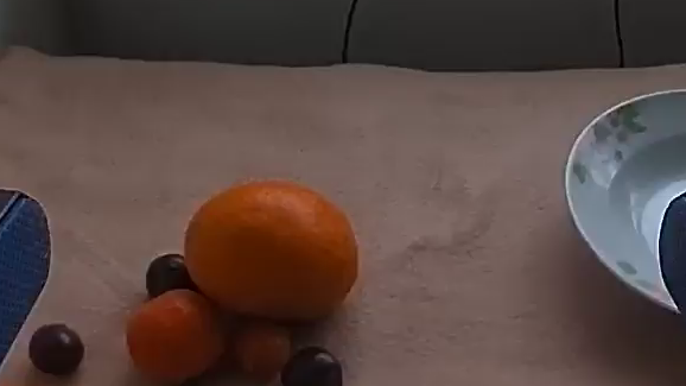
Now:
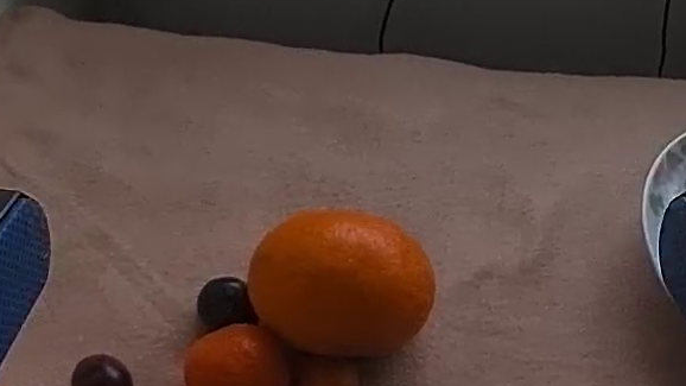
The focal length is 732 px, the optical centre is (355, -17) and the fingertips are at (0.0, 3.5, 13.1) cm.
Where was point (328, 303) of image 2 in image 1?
[250, 261]
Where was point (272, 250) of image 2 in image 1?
[201, 218]
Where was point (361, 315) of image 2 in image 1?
[282, 272]
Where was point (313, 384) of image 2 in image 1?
[248, 345]
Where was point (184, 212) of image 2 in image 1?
[142, 208]
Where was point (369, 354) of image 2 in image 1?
[300, 317]
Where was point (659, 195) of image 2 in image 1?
[585, 165]
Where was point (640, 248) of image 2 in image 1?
[570, 215]
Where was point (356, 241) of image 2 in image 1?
[274, 203]
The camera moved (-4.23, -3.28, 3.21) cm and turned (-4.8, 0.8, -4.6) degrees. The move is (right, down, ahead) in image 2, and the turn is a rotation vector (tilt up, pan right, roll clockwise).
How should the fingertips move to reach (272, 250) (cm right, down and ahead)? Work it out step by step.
Match in image 1: (201, 218)
Lens distortion: noticeable, but triangulation still works here
Without the rotation = (201, 218) rotated by (4.8, -0.8, 4.6) degrees = (178, 140)
Parallax in y = 140 − 250 = -110 px
Pixels from centre = 140 − (-17) = 157 px
Depth = (focal length × move down − pixels from centre × move ahead) / parallax = (732 × (-3.28) − 157 × 3.21) / (-110) = (-2400.96 − 503.97) / (-110) = -2904.93 / (-110) = 26.4 cm
Right of the camera ≈ -3.2 cm
Down from the camera ≈ 10.1 cm
From the fingertips = (right, down, depth) − fingertips = (-3.2, 10.1, 26.4) − (0.0, 3.5, 13.1) = (-3.2, 6.6, 13.3) cm
Would closing now pinch that exact spot? no
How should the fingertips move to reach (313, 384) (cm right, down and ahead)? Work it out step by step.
Match in image 1: (248, 345)
Lens distortion: too large to triangulate
Depth ≈ 24.5 cm
Right of the camera ≈ -1.6 cm
Down from the camera ≈ 15.0 cm
From the fingertips = (right, down, depth) − fingertips = (-1.6, 15.0, 24.5) − (0.0, 3.5, 13.1) = (-1.6, 11.5, 11.4) cm
Would closing now pinch that exact spot? no
